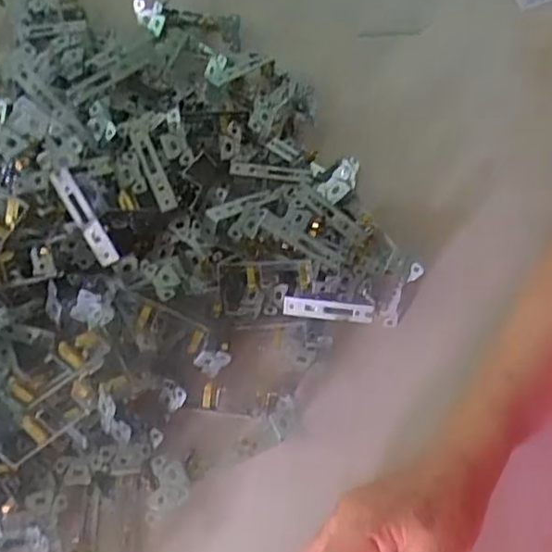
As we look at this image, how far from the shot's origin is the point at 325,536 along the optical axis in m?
0.35

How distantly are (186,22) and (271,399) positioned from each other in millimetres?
393

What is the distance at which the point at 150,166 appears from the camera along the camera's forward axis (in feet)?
1.60

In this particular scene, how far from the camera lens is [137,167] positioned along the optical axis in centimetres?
48.2

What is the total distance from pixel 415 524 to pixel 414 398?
126 mm

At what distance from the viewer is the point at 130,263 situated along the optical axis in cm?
46.1

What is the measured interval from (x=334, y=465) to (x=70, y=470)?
7.24 inches

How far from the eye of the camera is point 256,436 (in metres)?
0.43

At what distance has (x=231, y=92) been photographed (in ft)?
1.85

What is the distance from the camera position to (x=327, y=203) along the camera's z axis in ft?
1.61

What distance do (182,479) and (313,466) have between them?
93 mm

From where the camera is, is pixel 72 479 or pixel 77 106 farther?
pixel 77 106

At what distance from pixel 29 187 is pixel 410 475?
1.072ft

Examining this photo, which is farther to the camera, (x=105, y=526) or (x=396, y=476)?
(x=105, y=526)

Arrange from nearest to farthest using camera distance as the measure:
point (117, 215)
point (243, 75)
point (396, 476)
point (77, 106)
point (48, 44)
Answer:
point (396, 476) < point (117, 215) < point (77, 106) < point (243, 75) < point (48, 44)

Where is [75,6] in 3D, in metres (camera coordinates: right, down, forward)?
(-0.189, -0.253, 0.639)

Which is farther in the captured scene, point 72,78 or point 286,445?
point 72,78

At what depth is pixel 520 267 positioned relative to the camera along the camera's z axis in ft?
1.62

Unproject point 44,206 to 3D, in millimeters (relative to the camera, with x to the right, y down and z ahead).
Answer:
(-169, -49, 478)

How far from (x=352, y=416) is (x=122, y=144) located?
27.3 centimetres

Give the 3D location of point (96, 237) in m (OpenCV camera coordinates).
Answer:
(-0.121, -0.024, 0.435)

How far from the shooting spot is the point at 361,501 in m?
0.34

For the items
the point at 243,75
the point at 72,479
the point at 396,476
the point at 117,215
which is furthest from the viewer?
the point at 243,75
